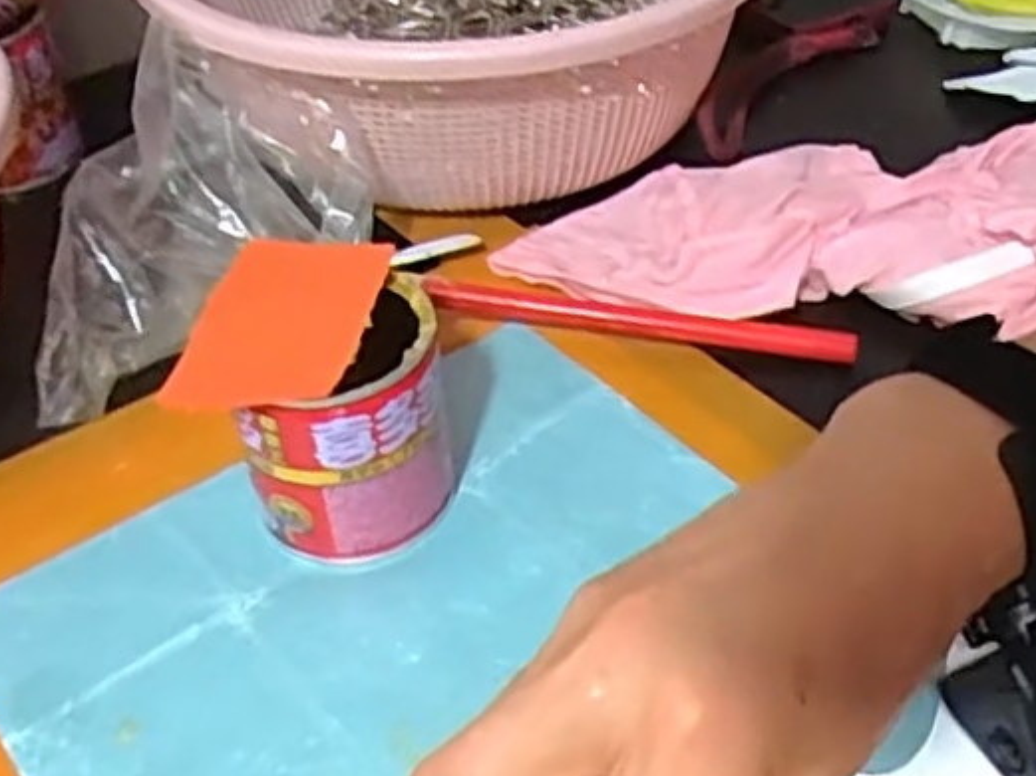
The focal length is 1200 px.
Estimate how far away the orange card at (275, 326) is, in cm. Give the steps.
Opposite edges: (158, 400), (392, 248)
Real size ≈ 8.4 cm
Size in the image = √((392 − 158)² + (400 − 248)²) = 279 px
Depth = focal length × real size ÷ size in the image = 1200 × 8.4 ÷ 279 = 36.1 cm
